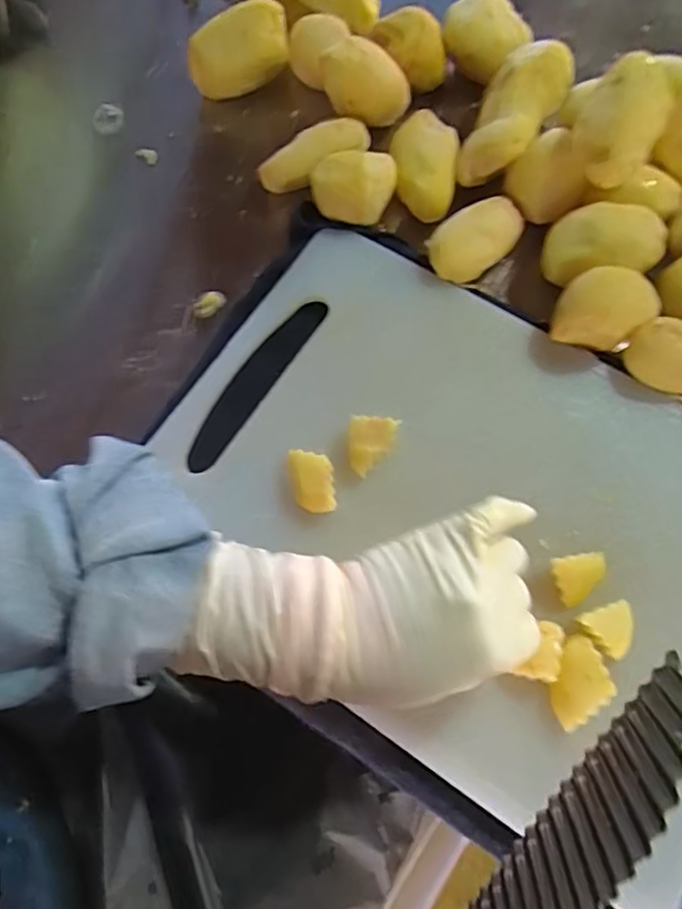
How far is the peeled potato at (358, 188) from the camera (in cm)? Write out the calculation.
Edges: (310, 188), (395, 188)
Real size ≈ 6.4 cm
Size in pixels = 395 − 310 = 85 px
Focal length ≈ 590 px
Depth = focal length × real size ÷ size in pixels = 590 × 6.4 ÷ 85 = 44.4 cm
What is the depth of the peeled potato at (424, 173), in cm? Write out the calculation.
Edges: (431, 110), (419, 221)
Real size ≈ 8.5 cm
Size in pixels = √((431 − 419)² + (221 − 110)²) = 112 px
Depth = focal length × real size ÷ size in pixels = 590 × 8.5 ÷ 112 = 44.8 cm
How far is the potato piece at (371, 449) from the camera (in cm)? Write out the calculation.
Edges: (363, 415), (363, 478)
Real size ≈ 4.0 cm
Size in pixels = 478 − 415 = 63 px
Depth = focal length × real size ÷ size in pixels = 590 × 4.0 ÷ 63 = 37.5 cm
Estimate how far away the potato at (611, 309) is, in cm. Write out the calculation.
Edges: (553, 310), (660, 310)
Real size ≈ 7.0 cm
Size in pixels = 660 − 553 = 107 px
Depth = focal length × real size ÷ size in pixels = 590 × 7.0 ÷ 107 = 38.6 cm
